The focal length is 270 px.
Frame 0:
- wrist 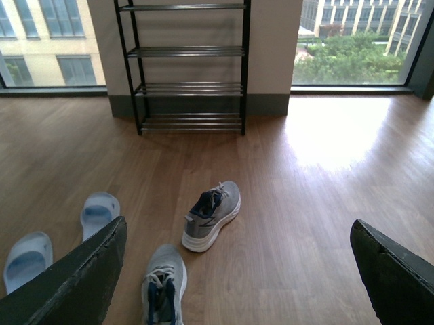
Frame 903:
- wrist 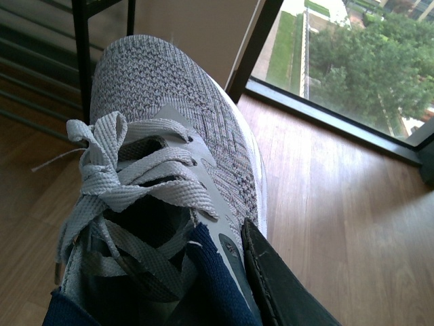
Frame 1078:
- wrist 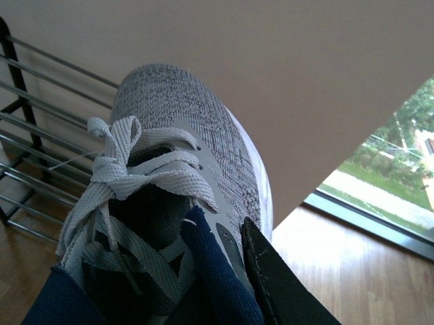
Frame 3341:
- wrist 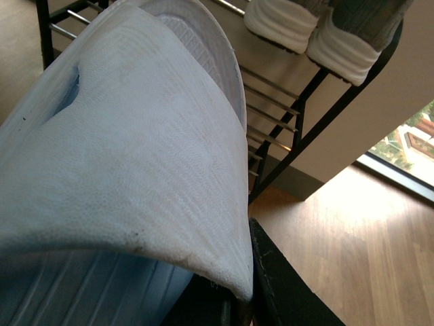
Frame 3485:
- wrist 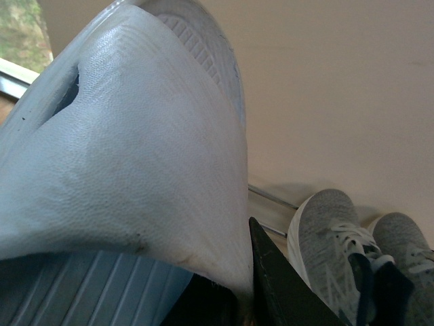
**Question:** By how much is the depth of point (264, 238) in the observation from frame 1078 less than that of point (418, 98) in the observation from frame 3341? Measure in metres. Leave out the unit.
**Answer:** 0.376

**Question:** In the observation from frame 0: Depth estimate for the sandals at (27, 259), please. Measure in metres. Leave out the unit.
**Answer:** 0.629

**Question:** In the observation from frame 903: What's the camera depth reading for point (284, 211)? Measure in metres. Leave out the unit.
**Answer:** 0.770

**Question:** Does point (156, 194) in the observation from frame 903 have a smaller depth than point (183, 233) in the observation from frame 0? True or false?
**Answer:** True.

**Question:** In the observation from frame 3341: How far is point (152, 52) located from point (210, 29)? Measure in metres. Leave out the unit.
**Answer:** 0.057

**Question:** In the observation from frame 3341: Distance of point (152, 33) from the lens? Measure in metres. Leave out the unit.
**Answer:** 0.093

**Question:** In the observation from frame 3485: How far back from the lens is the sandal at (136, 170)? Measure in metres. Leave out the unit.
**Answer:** 0.059

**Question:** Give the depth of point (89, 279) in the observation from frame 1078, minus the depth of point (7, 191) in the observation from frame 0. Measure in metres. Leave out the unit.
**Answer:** -0.796

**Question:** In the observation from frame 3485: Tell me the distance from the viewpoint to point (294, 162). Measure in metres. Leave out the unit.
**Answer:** 0.397

